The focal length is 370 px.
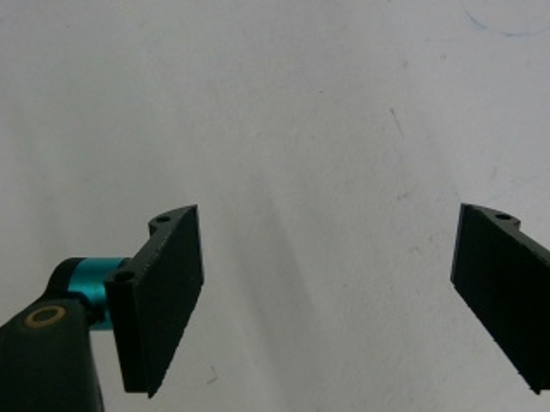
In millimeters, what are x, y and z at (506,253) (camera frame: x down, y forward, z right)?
(11, 81, 51)

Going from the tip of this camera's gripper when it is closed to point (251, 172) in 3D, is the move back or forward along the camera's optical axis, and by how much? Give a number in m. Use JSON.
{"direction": "forward", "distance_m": 0.074}

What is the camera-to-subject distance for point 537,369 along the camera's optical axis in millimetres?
71

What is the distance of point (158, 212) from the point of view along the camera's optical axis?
0.595ft

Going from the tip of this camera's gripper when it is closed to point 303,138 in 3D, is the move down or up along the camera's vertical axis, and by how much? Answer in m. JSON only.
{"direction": "up", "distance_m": 0.041}

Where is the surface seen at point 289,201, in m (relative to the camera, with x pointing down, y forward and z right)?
(-0.002, 0.186, 0.007)

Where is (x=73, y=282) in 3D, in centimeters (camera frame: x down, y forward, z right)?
(1.5, 7.4, -3.9)

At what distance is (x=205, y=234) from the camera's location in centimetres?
18.2

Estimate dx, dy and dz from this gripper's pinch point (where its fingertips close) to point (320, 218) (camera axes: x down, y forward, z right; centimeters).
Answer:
(0.0, 7.4, 1.0)

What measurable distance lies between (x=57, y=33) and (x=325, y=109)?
137 mm

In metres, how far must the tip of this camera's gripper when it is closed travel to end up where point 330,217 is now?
0.076

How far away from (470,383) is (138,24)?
246 millimetres

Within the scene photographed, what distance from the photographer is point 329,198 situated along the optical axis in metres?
0.187

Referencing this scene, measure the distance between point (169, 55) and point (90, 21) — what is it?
1.66 inches

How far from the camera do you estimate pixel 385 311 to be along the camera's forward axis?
0.184 m

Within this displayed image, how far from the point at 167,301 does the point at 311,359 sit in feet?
0.401

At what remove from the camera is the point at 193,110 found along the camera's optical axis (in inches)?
7.33

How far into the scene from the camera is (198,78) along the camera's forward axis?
0.188m

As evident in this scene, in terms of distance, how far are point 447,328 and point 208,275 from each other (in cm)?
12.3

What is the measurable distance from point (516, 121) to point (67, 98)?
0.758 feet

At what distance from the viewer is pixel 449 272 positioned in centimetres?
18.8

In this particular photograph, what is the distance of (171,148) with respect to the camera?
18.4 centimetres
